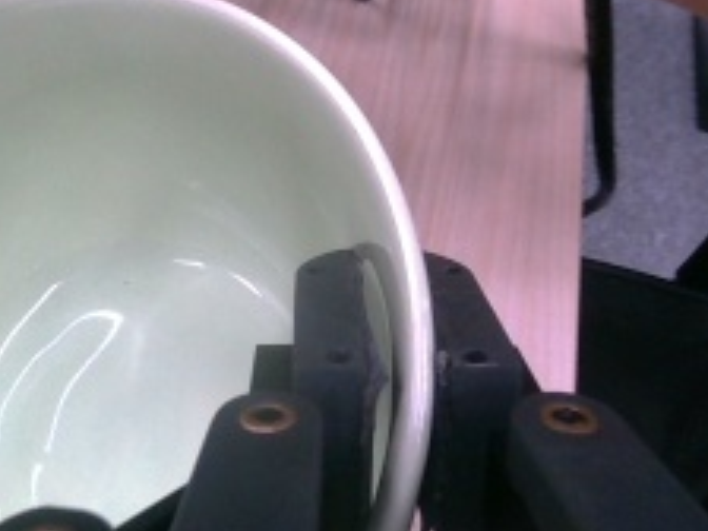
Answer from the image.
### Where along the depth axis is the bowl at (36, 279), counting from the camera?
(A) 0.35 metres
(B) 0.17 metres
B

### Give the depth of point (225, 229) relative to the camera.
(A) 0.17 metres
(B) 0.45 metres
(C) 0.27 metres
A

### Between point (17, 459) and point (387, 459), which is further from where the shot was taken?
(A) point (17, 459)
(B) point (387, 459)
A

